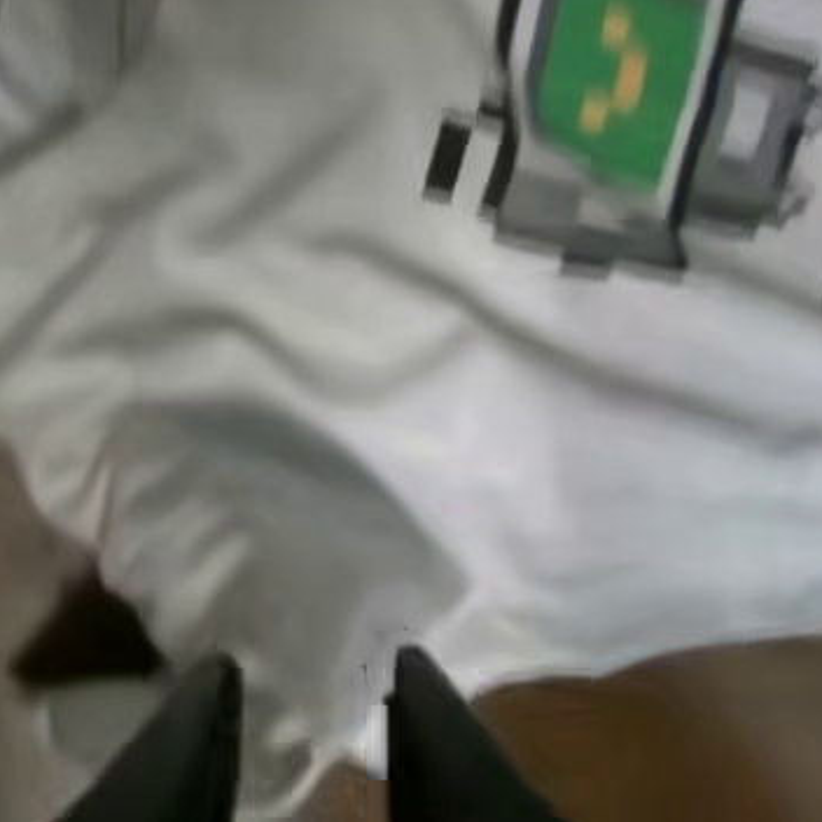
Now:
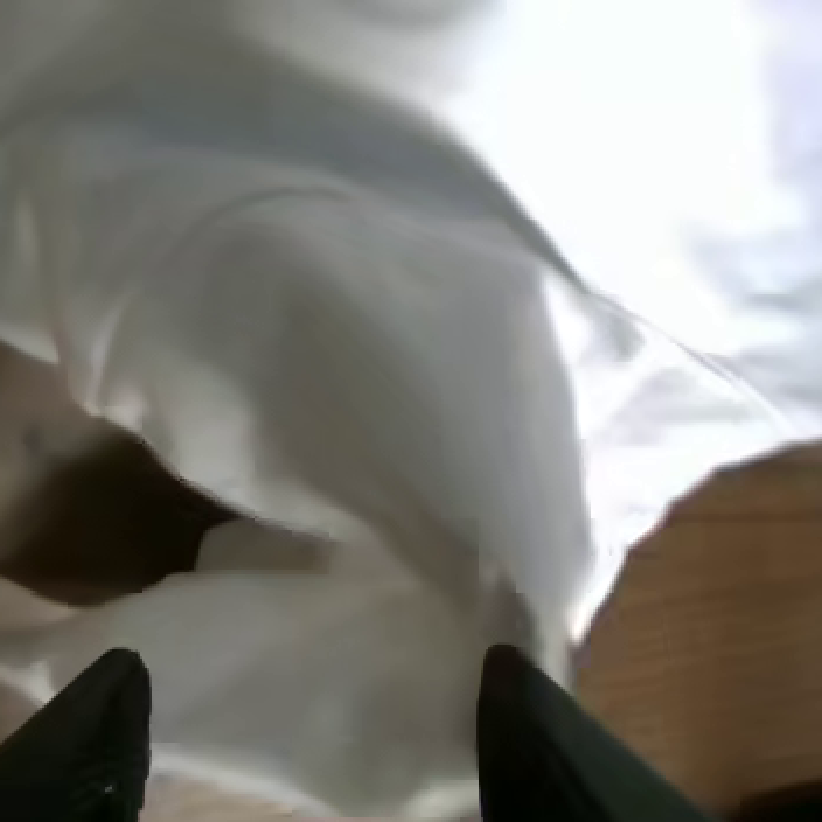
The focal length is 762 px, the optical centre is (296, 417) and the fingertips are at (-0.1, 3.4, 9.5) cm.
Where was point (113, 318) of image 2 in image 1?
[143, 538]
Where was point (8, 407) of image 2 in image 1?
[54, 564]
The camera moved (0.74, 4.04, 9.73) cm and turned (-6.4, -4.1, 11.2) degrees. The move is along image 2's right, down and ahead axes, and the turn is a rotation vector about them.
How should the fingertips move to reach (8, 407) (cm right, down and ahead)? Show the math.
Match in image 1: (54, 564)
Lens distortion: small
With the camera's turn undone = (54, 564) rotated by (6.4, 4.1, -11.2) degrees = (140, 513)
Shift in x = 140 − 8 = 132 px
Pixels from centre = 140 − 296 = -156 px
Depth = (focal length × move right − pixels from centre × move ahead) ÷ shift = (762 × 0.74 − (-156) × 9.73) ÷ 132 = (563.88 − (-1517.88)) ÷ 132 = 2081.76 ÷ 132 = 15.8 cm
Right of the camera = (x − centre x) × depth ÷ focal length = (8 − 296) × 15.8 ÷ 762 = -6.0 cm
Down from the camera = (y − centre y) × depth ÷ focal length = (407 − 417) × 15.8 ÷ 762 = -0.2 cm
From the fingertips = (right, down, depth) − fingertips = (-6.0, -0.2, 15.8) − (-0.1, 3.4, 9.5) = (-5.9, -3.6, 6.3) cm
Between the fingers? no
